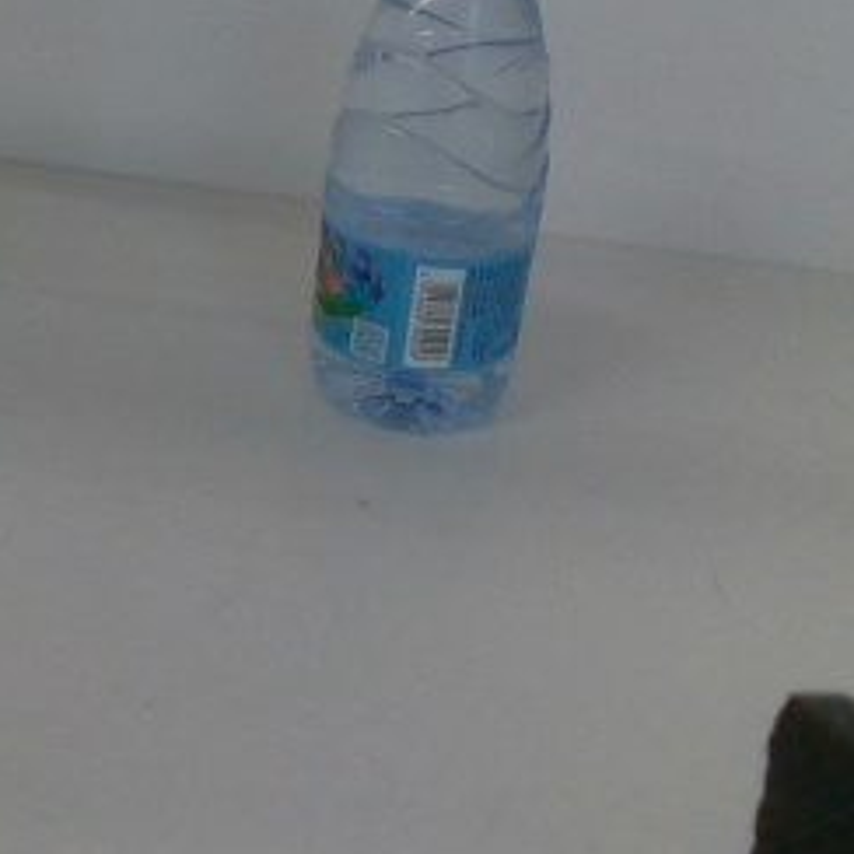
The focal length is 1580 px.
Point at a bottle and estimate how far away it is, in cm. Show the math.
Pixel: (435, 183)
Edges: (337, 127), (548, 159)
Apparent size = √((548 − 337)² + (159 − 127)²) = 213 px
Real size ≈ 6.2 cm
Depth = focal length × real size / apparent size = 1580 × 6.2 / 213 = 46.0 cm
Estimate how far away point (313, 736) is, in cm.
37.1
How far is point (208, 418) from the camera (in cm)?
49.9
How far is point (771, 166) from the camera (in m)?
0.62
